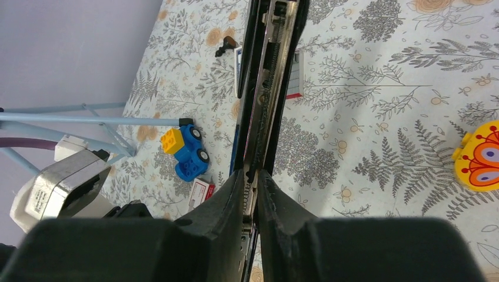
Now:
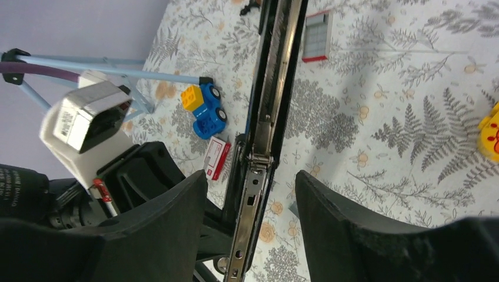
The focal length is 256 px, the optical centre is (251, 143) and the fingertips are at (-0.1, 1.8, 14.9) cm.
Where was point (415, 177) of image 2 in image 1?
[399, 210]
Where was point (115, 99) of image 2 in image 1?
[92, 170]
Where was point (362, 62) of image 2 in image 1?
[335, 97]
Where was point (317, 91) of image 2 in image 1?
[295, 128]
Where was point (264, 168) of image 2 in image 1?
[247, 234]
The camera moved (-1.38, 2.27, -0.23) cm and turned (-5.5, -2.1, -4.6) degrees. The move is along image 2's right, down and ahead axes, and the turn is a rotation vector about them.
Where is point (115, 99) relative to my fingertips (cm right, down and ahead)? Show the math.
Match in image 1: (92, 170)
Lens distortion: small
With the camera's turn undone = (92, 170) rotated by (5.5, 2.1, 4.6) degrees = (105, 133)
Disparity in y = 133 - 99 = 34 px
Pixels from centre = 133 - 143 = -10 px
Depth = (focal length * move down - pixels from centre * move ahead) / disparity = (256 * 2.27 - (-10) * (-0.23)) / 34 = (581.12 - 2.3) / 34 = 578.82 / 34 = 17.0 cm
Right of the camera ~ -9.2 cm
Down from the camera ~ -3.0 cm
From the fingertips = (right, down, depth) - fingertips = (-9.2, -3.0, 17.0) - (-0.1, 1.8, 14.9) = (-9.1, -4.8, 2.1) cm
Between the fingers? no
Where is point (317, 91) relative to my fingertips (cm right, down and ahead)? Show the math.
Match in image 1: (295, 128)
Lens distortion: small
With the camera's turn undone = (295, 128) rotated by (5.5, 2.1, 4.6) degrees = (307, 107)
Disparity in y = 107 - 91 = 16 px
Pixels from centre = 107 - 143 = -36 px
Depth = (focal length * move down - pixels from centre * move ahead) / disparity = (256 * 2.27 - (-36) * (-0.23)) / 16 = (581.12 - 8.28) / 16 = 572.84 / 16 = 35.8 cm
Right of the camera = (x - centre x) * depth / focal length = (317 - 251) * 35.8 / 256 = 9.2 cm
Down from the camera = (y - centre y) * depth / focal length = (91 - 143) * 35.8 / 256 = -7.3 cm
From the fingertips = (right, down, depth) - fingertips = (9.2, -7.3, 35.8) - (-0.1, 1.8, 14.9) = (9.3, -9.1, 20.9) cm
Between the fingers? no
